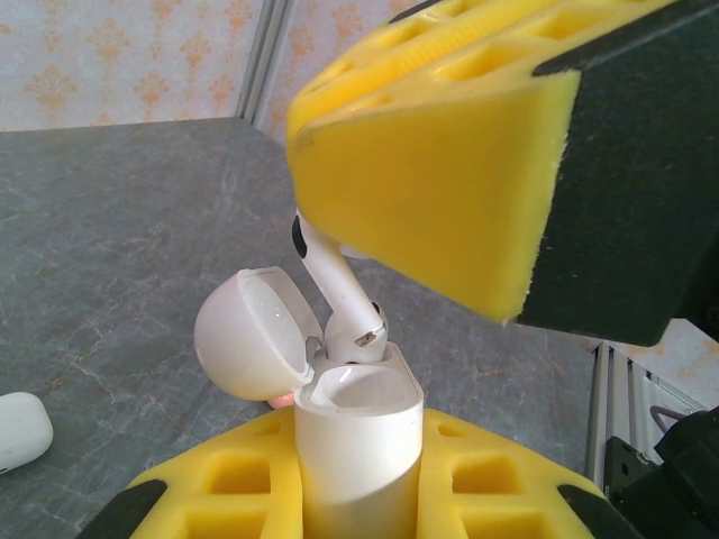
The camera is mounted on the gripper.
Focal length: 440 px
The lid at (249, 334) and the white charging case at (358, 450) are 2 centimetres apart.
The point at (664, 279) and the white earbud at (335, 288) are 5 centimetres apart.
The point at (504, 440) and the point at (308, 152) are 6 centimetres apart.
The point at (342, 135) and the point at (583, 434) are 53 centimetres apart.
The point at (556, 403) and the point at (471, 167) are 53 centimetres apart.
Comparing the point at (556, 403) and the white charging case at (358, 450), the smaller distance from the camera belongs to the white charging case at (358, 450).
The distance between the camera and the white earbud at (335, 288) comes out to 8 centimetres.
